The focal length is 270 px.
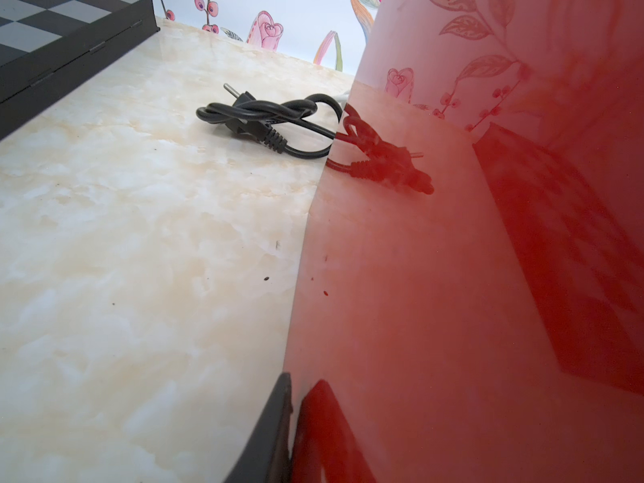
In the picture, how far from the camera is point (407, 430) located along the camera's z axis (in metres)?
0.10

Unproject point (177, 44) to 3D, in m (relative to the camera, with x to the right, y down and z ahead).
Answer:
(-0.185, -0.236, 0.341)

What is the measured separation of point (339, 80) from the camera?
0.40 metres

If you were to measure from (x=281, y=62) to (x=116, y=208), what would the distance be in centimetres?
30.9

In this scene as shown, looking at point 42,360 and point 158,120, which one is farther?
point 158,120

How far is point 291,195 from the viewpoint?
0.774ft

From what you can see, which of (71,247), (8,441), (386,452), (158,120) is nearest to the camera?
(386,452)

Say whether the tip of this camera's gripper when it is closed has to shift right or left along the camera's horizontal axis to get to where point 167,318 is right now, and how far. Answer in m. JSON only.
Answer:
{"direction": "left", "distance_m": 0.089}

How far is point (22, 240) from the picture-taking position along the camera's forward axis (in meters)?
0.16

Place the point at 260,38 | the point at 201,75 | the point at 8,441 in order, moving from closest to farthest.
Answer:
the point at 8,441 < the point at 201,75 < the point at 260,38

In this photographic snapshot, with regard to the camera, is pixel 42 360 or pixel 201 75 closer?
pixel 42 360

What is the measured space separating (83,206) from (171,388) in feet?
0.44

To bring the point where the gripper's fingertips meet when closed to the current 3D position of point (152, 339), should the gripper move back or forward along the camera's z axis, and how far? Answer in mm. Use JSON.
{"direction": "forward", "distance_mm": 52}

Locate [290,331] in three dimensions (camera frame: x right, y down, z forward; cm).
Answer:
(-2.0, 5.2, 17.0)

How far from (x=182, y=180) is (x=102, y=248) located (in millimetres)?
73

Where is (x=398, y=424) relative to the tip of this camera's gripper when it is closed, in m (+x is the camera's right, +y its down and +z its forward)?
(0.029, 0.018, 0.009)

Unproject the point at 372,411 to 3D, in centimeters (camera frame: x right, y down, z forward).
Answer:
(1.4, 4.4, 7.6)

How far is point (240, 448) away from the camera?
131mm

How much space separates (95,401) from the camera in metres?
0.13

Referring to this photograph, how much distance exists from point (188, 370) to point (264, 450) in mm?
100

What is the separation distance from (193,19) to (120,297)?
0.43 metres

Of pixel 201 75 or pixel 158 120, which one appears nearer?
pixel 158 120

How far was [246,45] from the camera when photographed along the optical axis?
1.281ft

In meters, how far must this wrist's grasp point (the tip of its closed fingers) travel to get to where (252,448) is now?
0.04

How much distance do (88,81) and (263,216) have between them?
8.76 inches

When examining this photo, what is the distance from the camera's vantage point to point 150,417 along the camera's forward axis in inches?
5.12

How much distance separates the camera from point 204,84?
0.30m
